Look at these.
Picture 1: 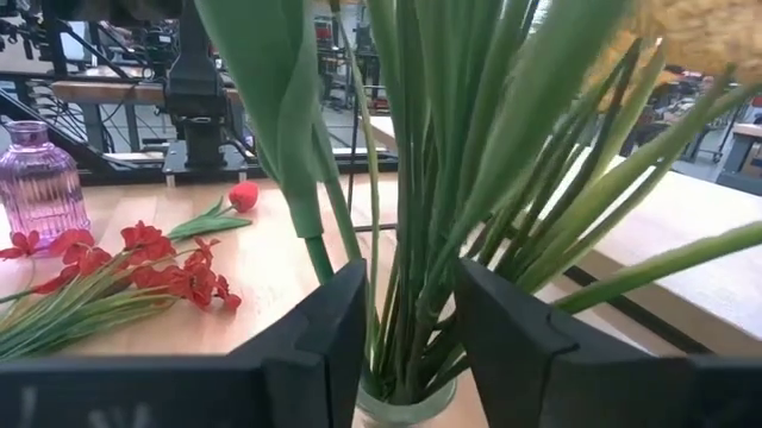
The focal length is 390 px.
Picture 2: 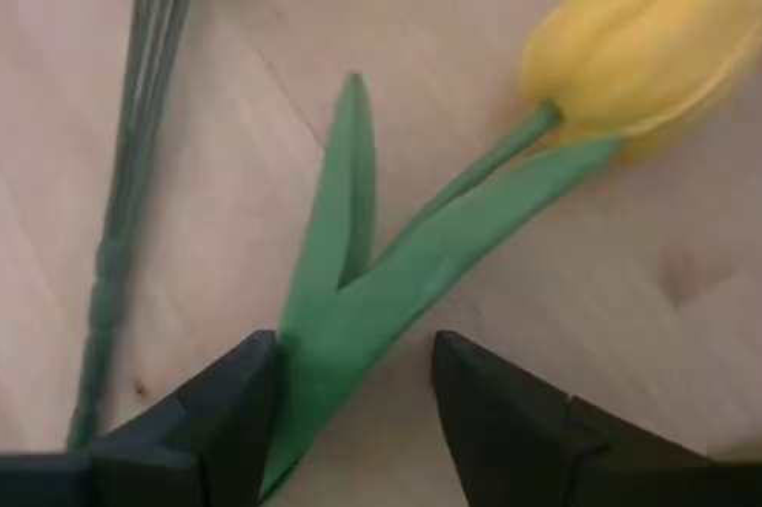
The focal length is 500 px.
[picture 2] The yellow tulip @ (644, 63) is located 75 mm from the end effector's fingertips.
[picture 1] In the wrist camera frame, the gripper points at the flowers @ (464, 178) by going up.
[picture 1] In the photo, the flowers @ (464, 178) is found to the right of the gripper.
